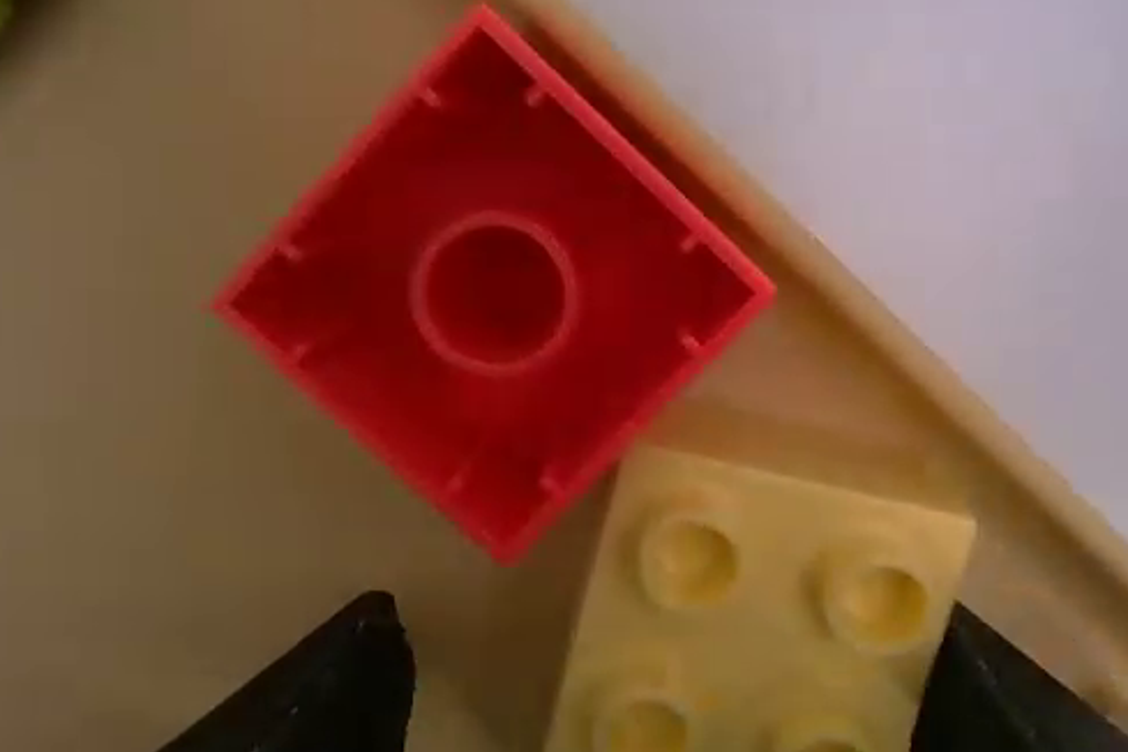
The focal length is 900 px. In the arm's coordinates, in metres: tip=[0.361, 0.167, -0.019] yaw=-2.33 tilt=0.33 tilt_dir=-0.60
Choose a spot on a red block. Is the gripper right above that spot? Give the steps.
Red block: pixel (494, 291)
Spot straight below the gripper: (654, 644)
Error right in the picture: about -0.013 m
Error up in the picture: about 0.039 m
Picture right, in the arm's axes = (cos(yaw), sin(yaw)) = (cos(-2.33), sin(-2.33)) = (-0.688, -0.725)
Picture up, in the arm's axes = (-sin(yaw), cos(yaw)) = (0.725, -0.688)
Move = error right * picture right + error up * picture up = -0.013 * (-0.688, -0.725) + 0.039 * (0.725, -0.688) = (0.037, -0.017) m
Goal = tip + move = (0.361, 0.167) + (0.037, -0.017) = (0.398, 0.150) m
Distance to move = sqrt(0.037^2 + (-0.017)^2) = 0.041 m
Lined up (within 0.02 m)? 0.041 >= 0.02, so no
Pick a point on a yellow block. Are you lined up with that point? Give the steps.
Yellow block: pixel (760, 656)
Spot straight below the gripper: (654, 644)
Error right in the picture: about 0.010 m
Error up in the picture: about 0.008 m
Picture right, in the arm's axes = (cos(yaw), sin(yaw)) = (cos(-2.33), sin(-2.33)) = (-0.688, -0.725)
Picture up, in the arm's axes = (-sin(yaw), cos(yaw)) = (0.725, -0.688)
Move = error right * picture right + error up * picture up = 0.010 * (-0.688, -0.725) + 0.008 * (0.725, -0.688) = (-0.001, -0.013) m
Goal = tip + move = (0.361, 0.167) + (-0.001, -0.013) = (0.360, 0.154) m
Distance to move = sqrt((-0.001)^2 + (-0.013)^2) = 0.013 m
Lined up (within 0.02 m)? 0.013 < 0.02, so yes
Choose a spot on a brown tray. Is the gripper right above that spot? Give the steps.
Brown tray: pixel (169, 448)
Spot straight below the gripper: (654, 644)
Error right in the picture: about -0.052 m
Error up in the picture: about 0.020 m
Picture right, in the arm's axes = (cos(yaw), sin(yaw)) = (cos(-2.33), sin(-2.33)) = (-0.688, -0.725)
Picture up, in the arm's axes = (-sin(yaw), cos(yaw)) = (0.725, -0.688)
Move = error right * picture right + error up * picture up = -0.052 * (-0.688, -0.725) + 0.020 * (0.725, -0.688) = (0.050, 0.024) m
Goal = tip + move = (0.361, 0.167) + (0.050, 0.024) = (0.411, 0.191) m
Distance to move = sqrt(0.050^2 + 0.024^2) = 0.055 m
Lined up (within 0.02 m)? 0.055 >= 0.02, so no
